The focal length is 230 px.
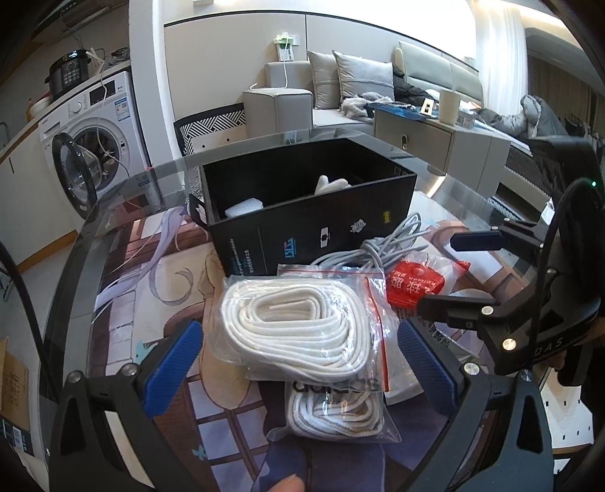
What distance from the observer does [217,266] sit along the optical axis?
0.21 metres

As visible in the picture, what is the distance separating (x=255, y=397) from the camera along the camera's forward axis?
123 mm

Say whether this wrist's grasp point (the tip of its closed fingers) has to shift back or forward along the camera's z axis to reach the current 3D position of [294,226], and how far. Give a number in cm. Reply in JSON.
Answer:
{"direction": "forward", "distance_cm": 2.7}

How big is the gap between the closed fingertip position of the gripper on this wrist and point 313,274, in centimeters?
4.0

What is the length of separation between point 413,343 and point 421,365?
0.041ft

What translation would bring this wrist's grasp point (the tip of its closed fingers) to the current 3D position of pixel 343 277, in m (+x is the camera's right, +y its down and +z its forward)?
(0.029, -0.017, 0.026)

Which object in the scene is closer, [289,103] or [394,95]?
[289,103]

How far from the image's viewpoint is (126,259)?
218mm

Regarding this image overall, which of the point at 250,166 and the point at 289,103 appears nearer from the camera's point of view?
the point at 250,166

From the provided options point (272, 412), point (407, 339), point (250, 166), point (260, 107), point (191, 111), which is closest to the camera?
point (407, 339)

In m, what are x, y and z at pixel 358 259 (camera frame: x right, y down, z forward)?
(0.047, 0.007, 0.184)

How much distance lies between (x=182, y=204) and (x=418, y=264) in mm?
306

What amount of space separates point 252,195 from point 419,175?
294mm

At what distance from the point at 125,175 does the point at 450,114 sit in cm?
145.8

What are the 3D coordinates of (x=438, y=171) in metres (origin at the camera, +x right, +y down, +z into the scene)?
(0.270, -0.158, 0.379)

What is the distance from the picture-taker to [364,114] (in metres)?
1.07

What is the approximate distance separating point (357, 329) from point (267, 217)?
0.281 feet

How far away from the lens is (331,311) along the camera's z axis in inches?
4.68

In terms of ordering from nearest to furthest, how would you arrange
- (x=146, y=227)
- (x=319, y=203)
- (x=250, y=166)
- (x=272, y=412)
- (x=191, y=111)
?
1. (x=272, y=412)
2. (x=319, y=203)
3. (x=250, y=166)
4. (x=146, y=227)
5. (x=191, y=111)

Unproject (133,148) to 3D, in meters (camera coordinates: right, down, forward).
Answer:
(-0.832, -0.509, 0.846)

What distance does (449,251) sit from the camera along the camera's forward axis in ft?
0.70

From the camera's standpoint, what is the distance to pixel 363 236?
0.20 meters

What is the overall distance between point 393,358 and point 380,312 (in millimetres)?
30

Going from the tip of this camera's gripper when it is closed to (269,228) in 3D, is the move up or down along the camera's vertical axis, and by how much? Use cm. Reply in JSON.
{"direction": "up", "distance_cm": 5.0}

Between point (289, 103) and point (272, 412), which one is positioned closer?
point (272, 412)

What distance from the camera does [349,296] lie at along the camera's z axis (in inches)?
5.02

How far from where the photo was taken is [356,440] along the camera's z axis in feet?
0.29
